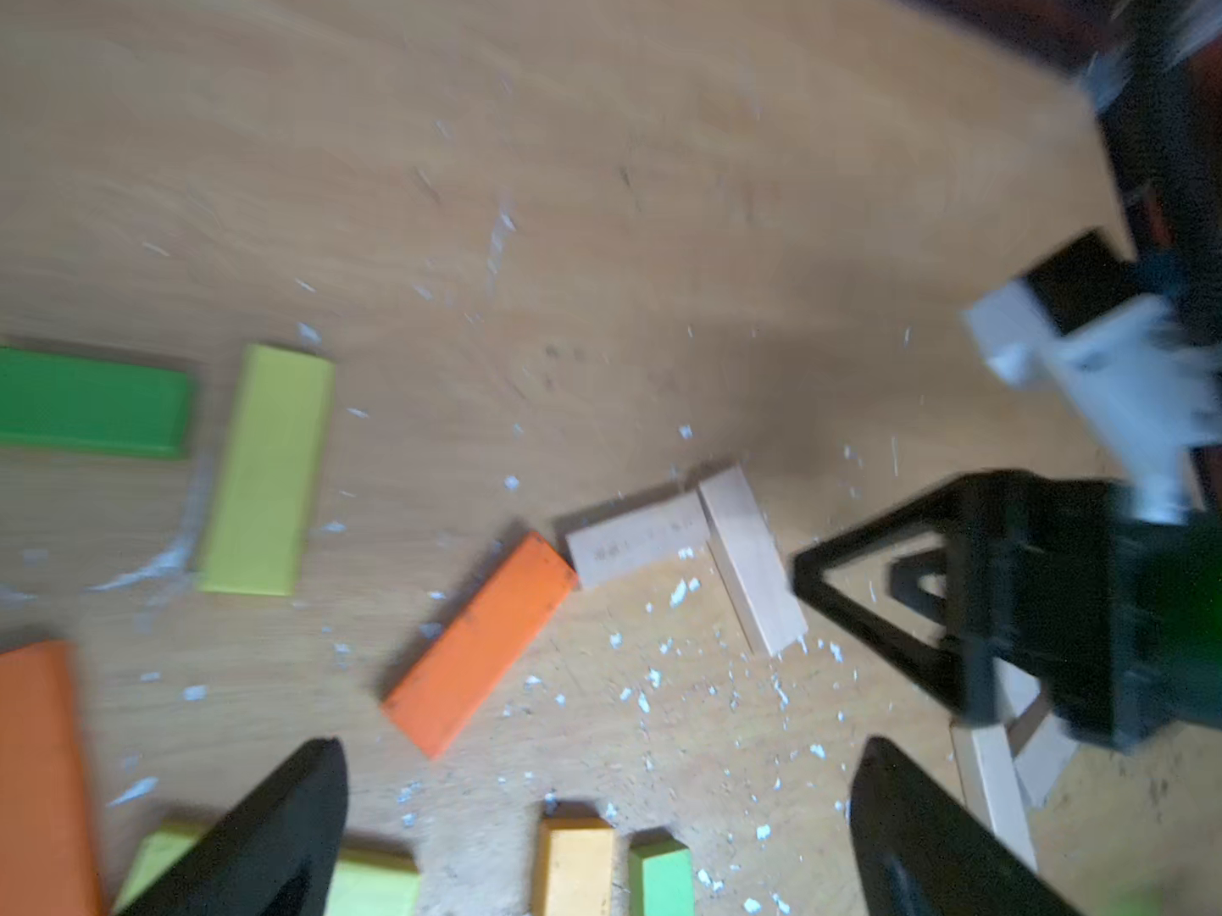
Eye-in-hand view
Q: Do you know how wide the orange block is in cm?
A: about 2.9 centimeters
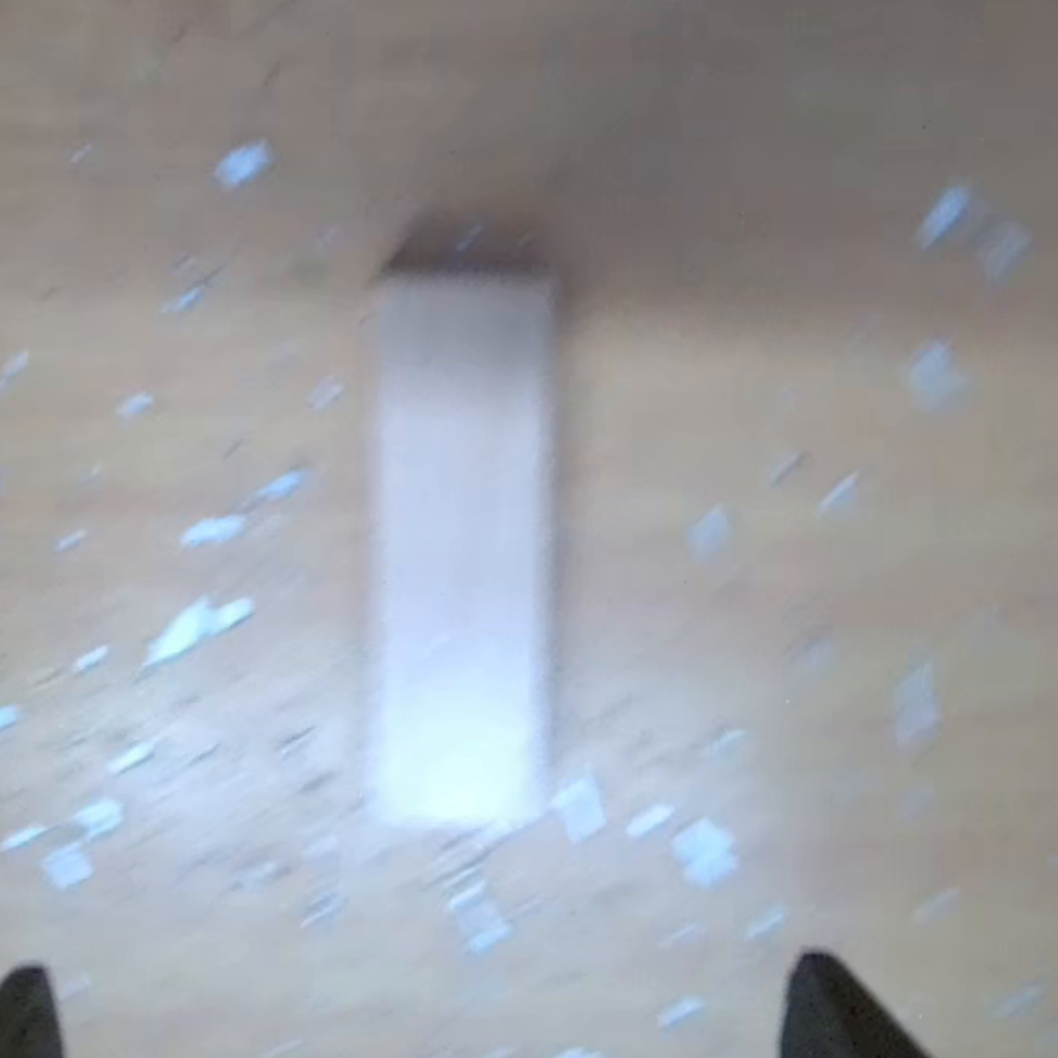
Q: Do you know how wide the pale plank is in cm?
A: about 3.3 centimeters
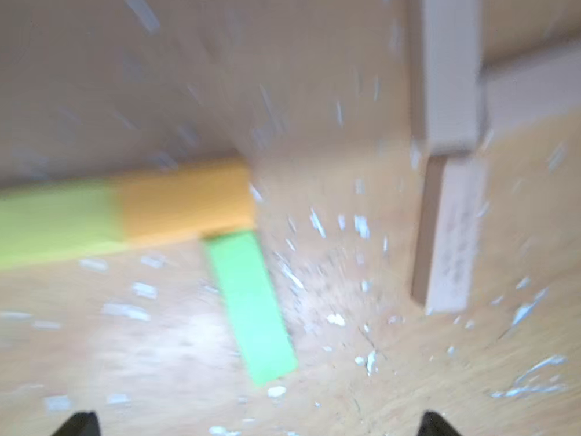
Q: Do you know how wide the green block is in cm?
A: about 2.6 centimeters
